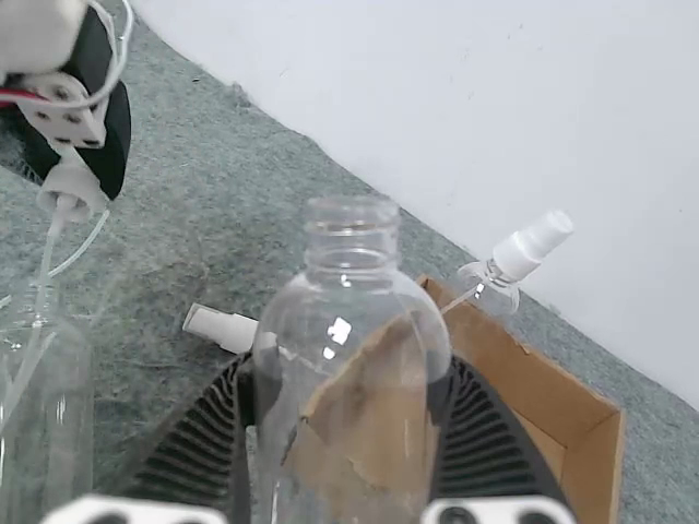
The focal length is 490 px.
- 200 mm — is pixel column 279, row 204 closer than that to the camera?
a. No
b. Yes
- a. No
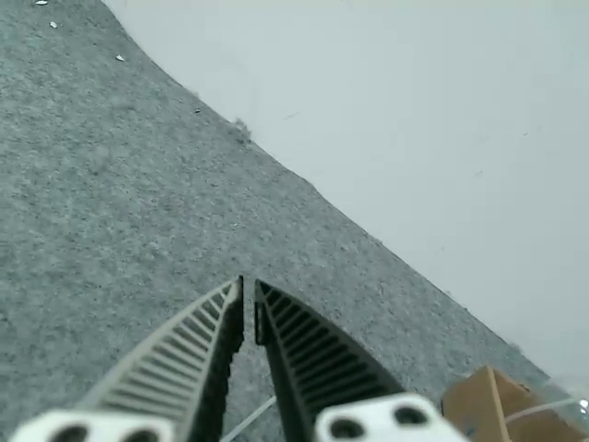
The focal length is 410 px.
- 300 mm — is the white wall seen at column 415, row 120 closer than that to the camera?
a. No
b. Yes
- a. No
